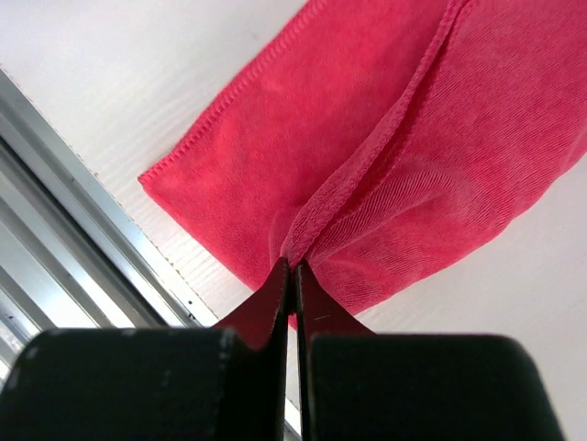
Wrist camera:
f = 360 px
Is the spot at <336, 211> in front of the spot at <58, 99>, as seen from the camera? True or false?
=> true
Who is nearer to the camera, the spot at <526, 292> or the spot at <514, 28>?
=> Closer: the spot at <514, 28>
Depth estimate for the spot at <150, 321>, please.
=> About 0.231 m from the camera.
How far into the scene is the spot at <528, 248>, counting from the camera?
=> The depth is 0.228 m.
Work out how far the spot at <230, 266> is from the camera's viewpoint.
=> It's roughly 0.214 m from the lens.
